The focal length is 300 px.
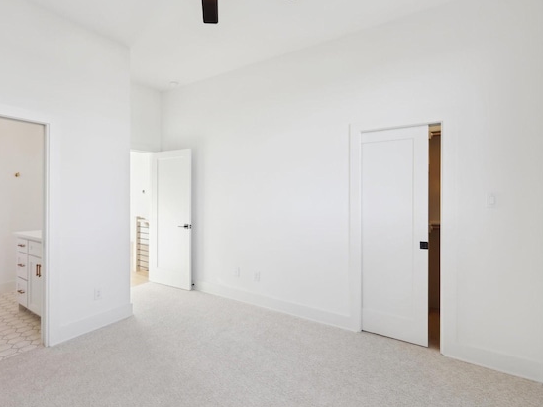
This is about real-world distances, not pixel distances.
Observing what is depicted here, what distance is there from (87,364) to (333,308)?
2294mm

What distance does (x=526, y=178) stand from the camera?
7.69 ft

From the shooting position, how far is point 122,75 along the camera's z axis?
3268 mm

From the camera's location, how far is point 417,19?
2754 millimetres

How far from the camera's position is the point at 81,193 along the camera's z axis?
2907 mm

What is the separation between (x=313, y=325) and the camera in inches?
127

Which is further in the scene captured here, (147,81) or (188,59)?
(147,81)

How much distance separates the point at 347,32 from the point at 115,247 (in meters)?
3.31

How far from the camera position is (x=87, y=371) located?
227 cm

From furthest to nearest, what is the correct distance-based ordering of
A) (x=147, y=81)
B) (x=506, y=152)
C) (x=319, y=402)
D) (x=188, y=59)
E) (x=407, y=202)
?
1. (x=147, y=81)
2. (x=188, y=59)
3. (x=407, y=202)
4. (x=506, y=152)
5. (x=319, y=402)

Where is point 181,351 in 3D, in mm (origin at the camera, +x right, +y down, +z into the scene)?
(-781, 1281, 2607)

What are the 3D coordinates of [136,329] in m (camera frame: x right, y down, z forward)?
(-1.38, 1.28, 3.03)

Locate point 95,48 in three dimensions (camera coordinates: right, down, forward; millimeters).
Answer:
(-1789, -1581, 2997)

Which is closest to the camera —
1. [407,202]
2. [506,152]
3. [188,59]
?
[506,152]

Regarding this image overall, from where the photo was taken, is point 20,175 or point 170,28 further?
point 20,175

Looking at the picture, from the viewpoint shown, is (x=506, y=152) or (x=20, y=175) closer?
(x=506, y=152)

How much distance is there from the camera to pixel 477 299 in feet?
8.29

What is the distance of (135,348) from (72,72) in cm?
264

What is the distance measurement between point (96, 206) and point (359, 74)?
2.97 m

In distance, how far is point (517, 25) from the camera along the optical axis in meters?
2.38

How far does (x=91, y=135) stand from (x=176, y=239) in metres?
1.93

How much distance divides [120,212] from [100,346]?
1334 millimetres

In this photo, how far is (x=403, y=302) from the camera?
9.51 ft
